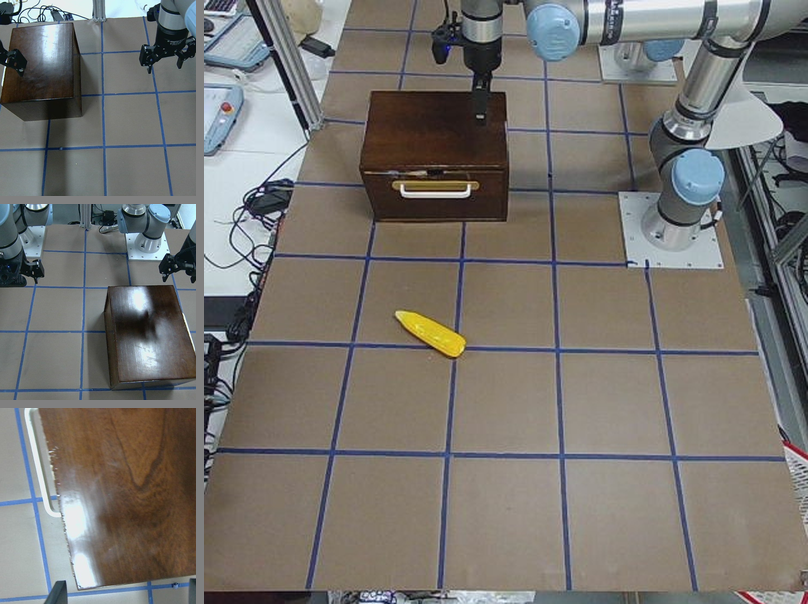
**Give the along-axis distance from the fingertip plane to the pale handle near (x=37, y=464). (in centimetres) A rough figure will do.**
Roughly 14 cm

**How much do the fingers need to go left or right to get in line with the pale handle near (x=37, y=464), in centimetres? A rough figure will do.**
Left by 12 cm

**How far above or below the gripper's pointing line does the pale handle near (x=37, y=464) sit in the in-hand camera, in centimetres? A rough figure will do.**
Up by 11 cm

